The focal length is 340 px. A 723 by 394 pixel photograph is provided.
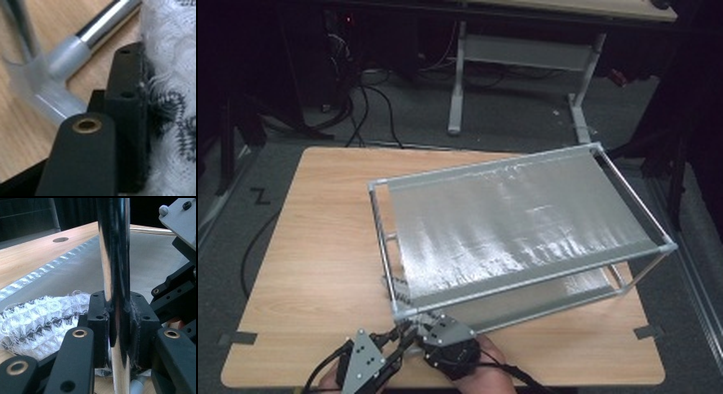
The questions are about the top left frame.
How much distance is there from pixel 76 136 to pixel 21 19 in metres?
0.037

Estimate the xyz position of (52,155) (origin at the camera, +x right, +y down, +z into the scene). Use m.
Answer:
(-0.008, 0.010, 0.064)

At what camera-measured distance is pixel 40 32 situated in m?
0.134

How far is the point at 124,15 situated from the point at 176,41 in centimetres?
5.2

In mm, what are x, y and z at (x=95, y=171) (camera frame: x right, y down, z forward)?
(0, 12, 60)

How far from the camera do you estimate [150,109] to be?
8.4 centimetres

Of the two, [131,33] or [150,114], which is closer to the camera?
[150,114]

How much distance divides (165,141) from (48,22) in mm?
78

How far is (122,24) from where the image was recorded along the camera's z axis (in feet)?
0.446

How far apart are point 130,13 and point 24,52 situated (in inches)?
2.13

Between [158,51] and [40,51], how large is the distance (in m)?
0.036

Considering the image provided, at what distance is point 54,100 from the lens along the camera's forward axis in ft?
0.378

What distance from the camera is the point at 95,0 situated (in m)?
0.141

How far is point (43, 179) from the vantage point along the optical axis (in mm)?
59

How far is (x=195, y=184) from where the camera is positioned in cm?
7.5

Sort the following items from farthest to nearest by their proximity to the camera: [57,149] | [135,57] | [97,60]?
1. [97,60]
2. [135,57]
3. [57,149]

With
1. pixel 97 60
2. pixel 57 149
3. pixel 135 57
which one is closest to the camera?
pixel 57 149

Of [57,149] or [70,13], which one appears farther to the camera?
[70,13]

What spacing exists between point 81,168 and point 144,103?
2.6 centimetres

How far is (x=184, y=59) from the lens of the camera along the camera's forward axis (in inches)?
3.35

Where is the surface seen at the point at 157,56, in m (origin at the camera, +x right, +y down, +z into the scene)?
(0.016, -0.011, 0.089)

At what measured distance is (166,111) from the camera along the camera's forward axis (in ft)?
0.266
